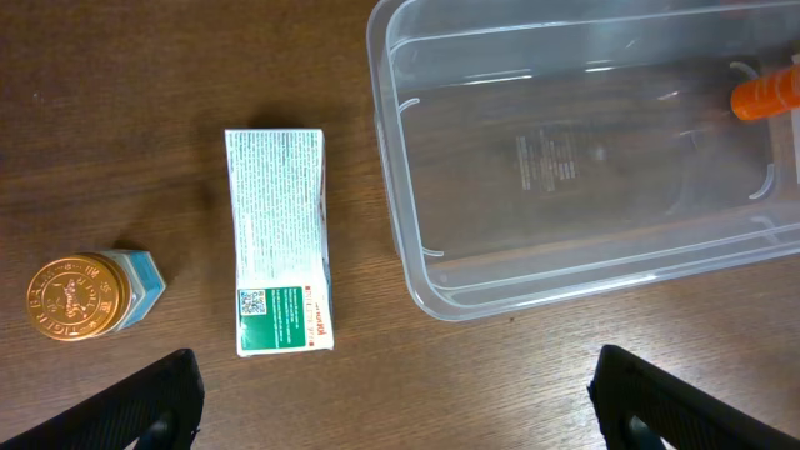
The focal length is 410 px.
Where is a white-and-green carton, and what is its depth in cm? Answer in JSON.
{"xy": [276, 156], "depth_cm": 21.4}
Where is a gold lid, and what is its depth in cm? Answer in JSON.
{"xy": [79, 289], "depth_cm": 17.9}
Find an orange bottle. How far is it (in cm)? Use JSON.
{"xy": [765, 98], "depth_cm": 27.3}
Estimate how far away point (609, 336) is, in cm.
27.9
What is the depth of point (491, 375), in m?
0.264
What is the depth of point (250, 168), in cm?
21.1
